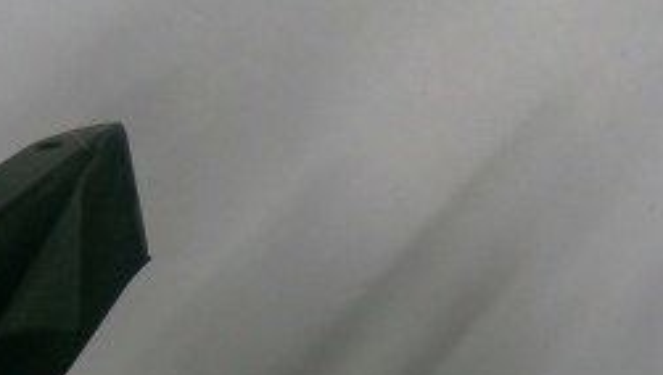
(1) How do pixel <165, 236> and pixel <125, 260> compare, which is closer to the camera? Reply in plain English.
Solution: For pixel <165, 236> versus pixel <125, 260>, closer to the camera is pixel <125, 260>.
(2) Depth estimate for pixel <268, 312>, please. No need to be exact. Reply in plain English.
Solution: In camera coordinates, pixel <268, 312> has a depth of 13 centimeters.
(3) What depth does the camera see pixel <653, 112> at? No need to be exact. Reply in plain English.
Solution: The depth of pixel <653, 112> is 13 centimeters.
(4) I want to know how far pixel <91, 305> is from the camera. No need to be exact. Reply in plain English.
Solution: The image puts pixel <91, 305> at a depth of 8 centimeters.
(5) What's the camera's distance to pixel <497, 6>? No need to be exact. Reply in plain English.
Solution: The camera sees pixel <497, 6> at a depth of 14 centimeters.
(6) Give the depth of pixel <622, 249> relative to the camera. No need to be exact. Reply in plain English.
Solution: Judging by eye, pixel <622, 249> is 13 centimeters from the camera.
